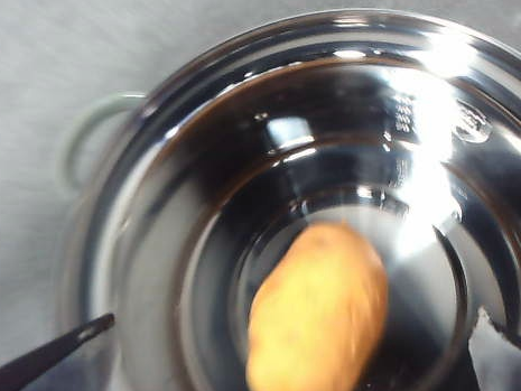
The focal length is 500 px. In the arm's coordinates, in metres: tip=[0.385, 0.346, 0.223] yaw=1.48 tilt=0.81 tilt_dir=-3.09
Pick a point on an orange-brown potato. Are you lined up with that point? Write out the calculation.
Orange-brown potato: pixel (316, 316)
Going straight down, the gripper lands at: (327, 380)
Offset right in the image ≈ -0.003 m
Offset up in the image ≈ 0.027 m
Image right, in the arm's axes = (cos(yaw), sin(yaw)) = (cos(1.48), sin(1.48)) = (0.091, 0.996)
Image up, in the arm's axes = (-sin(yaw), cos(yaw)) = (-0.996, 0.091)
Move = offset right × image right + offset up × image up = -0.003 × (0.091, 0.996) + 0.027 × (-0.996, 0.091) = (-0.027, -0.001) m
Target = tip + move = (0.385, 0.346) + (-0.027, -0.001) = (0.358, 0.345) m
Length of the move = √((-0.027)² + (-0.001)²) = 0.027 m
Lined up (within 0.02 m)? 0.027 ≥ 0.02, so no
